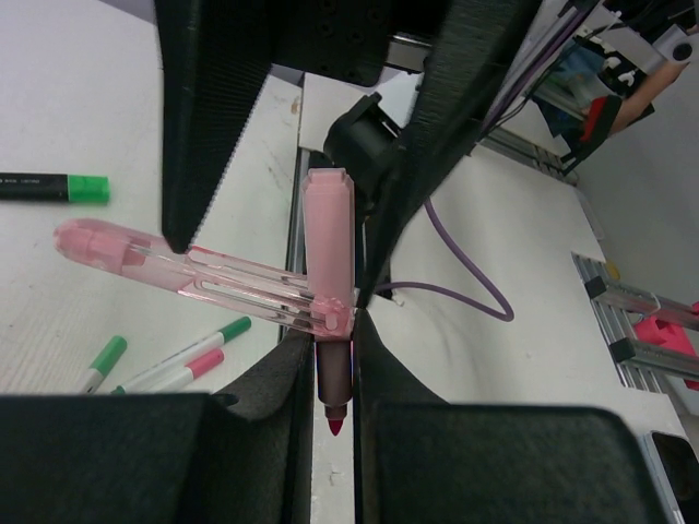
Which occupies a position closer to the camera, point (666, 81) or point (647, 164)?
point (666, 81)

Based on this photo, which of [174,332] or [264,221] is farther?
[264,221]

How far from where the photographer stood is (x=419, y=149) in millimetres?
94

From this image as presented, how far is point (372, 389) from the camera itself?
78mm

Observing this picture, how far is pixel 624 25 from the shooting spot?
63.6cm

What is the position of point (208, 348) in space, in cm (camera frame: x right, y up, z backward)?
(-12.5, -7.1, -35.9)

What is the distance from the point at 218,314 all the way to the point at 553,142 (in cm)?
95.1

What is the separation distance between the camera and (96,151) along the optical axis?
1.374ft

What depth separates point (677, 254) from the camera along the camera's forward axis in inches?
81.41

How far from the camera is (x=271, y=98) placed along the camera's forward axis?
599 mm

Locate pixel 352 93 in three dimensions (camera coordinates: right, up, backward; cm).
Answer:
(-0.7, 28.3, -70.0)

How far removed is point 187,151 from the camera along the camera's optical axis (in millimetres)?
100

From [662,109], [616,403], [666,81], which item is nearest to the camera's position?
[616,403]

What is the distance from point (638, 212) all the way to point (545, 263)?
2.05 meters

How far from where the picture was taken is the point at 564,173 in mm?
954

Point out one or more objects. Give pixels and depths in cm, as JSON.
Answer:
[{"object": "pink pen", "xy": [329, 240], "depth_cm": 11.4}, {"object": "green-capped highlighter", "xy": [55, 188], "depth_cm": 36.1}]

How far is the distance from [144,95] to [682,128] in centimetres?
258.3

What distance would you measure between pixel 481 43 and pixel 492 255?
0.57 m
